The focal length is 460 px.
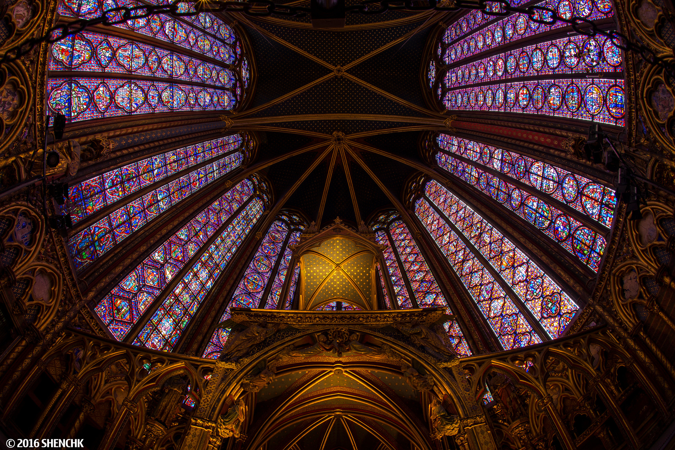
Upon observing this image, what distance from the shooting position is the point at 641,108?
326 inches

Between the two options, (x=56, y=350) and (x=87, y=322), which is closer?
(x=56, y=350)

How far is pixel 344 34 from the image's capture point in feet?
59.7

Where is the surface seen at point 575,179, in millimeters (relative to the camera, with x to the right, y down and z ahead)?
(6035, -1161, 11680)

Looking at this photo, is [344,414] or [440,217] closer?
[344,414]

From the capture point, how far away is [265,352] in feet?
29.1

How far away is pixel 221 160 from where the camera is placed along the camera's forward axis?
1733cm

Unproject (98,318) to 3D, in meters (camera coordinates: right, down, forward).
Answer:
(-5.51, 2.15, 10.62)

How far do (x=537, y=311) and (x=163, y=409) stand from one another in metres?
9.33

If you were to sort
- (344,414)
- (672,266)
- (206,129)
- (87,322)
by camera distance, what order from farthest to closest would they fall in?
(206,129) > (344,414) > (87,322) > (672,266)

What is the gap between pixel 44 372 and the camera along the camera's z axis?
27.9 feet

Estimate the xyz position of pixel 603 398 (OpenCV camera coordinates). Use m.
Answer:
(4.61, 3.00, 7.98)

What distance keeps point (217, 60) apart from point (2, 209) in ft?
33.7

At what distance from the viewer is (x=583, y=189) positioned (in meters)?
11.4

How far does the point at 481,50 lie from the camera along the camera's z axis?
15.4m

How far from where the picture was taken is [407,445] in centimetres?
1231

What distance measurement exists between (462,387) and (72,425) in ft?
23.4

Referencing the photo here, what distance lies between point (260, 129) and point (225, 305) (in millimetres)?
6752

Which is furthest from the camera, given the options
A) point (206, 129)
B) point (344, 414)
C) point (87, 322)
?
point (206, 129)

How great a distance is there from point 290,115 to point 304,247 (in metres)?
7.90

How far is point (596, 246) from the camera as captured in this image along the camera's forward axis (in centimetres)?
1073

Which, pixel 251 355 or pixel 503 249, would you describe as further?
pixel 503 249

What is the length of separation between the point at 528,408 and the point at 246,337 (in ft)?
19.0
